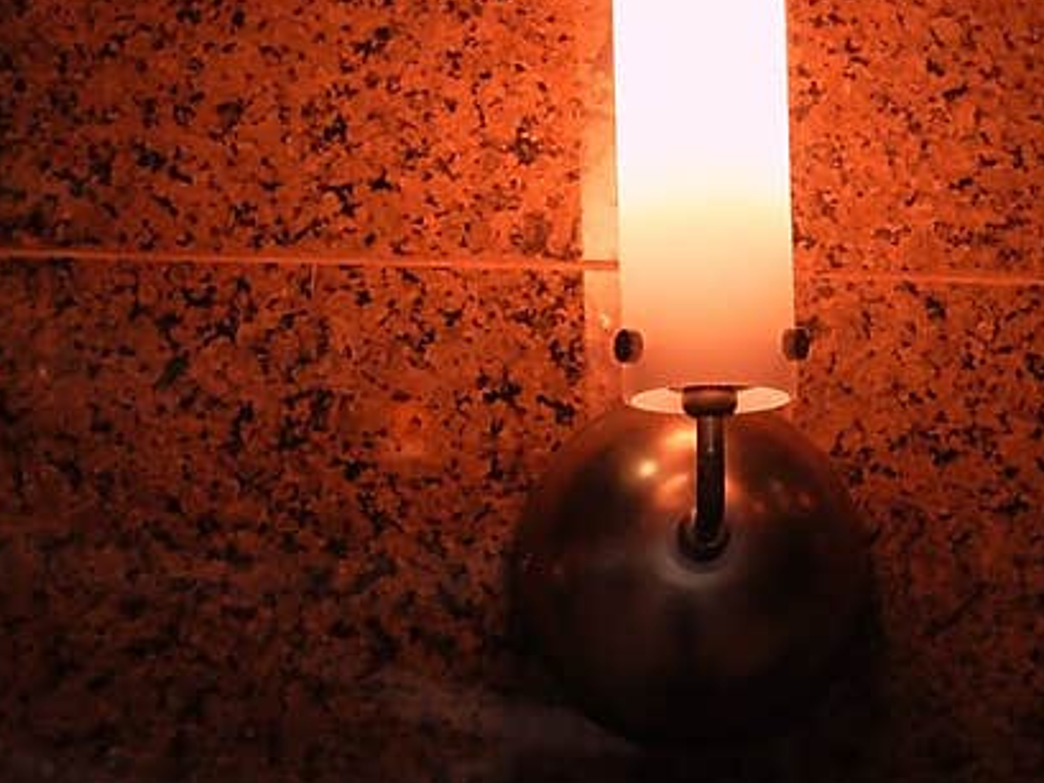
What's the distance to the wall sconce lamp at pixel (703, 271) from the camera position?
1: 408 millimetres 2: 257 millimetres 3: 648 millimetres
3: 648 millimetres
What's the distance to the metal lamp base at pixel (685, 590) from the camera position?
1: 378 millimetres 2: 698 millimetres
2: 698 millimetres
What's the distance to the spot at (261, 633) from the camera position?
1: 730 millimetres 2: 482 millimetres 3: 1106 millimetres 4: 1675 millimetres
1: 730 millimetres
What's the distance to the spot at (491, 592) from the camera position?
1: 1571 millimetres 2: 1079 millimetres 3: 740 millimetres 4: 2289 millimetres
3: 740 millimetres
